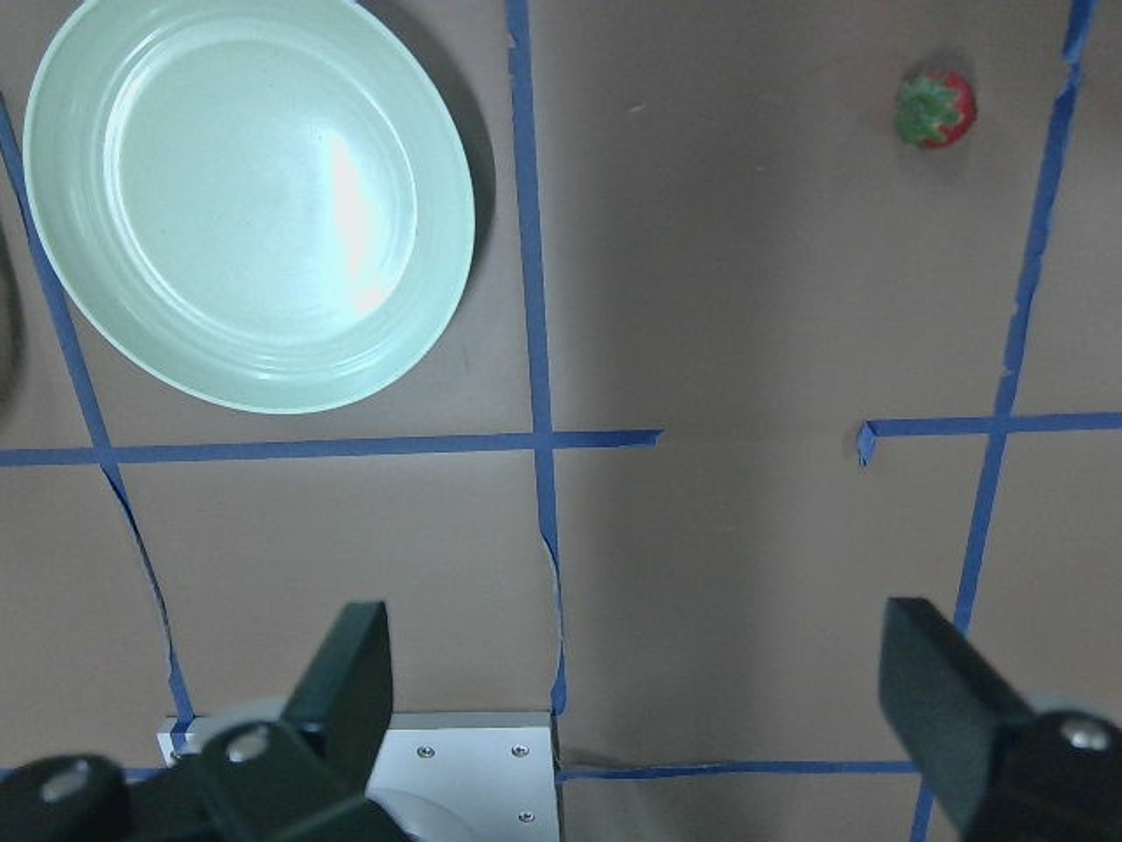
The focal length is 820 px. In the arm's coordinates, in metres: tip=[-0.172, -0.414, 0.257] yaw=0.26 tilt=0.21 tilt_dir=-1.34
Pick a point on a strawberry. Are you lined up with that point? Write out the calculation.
Strawberry: pixel (937, 109)
Spot straight below the gripper: (611, 280)
Gap right in the picture: about 0.132 m
Gap up in the picture: about 0.078 m
Picture right, in the arm's axes = (cos(yaw), sin(yaw)) = (cos(0.26), sin(0.26)) = (0.966, 0.257)
Picture up, in the arm's axes = (-sin(yaw), cos(yaw)) = (-0.257, 0.966)
Move = gap right * picture right + gap up * picture up = 0.132 * (0.966, 0.257) + 0.078 * (-0.257, 0.966) = (0.107, 0.109) m
Target = tip + move = (-0.172, -0.414) + (0.107, 0.109) = (-0.065, -0.305) m
Distance to move = sqrt(0.107^2 + 0.109^2) = 0.153 m
Lined up (within 0.02 m)? 0.153 >= 0.02, so no
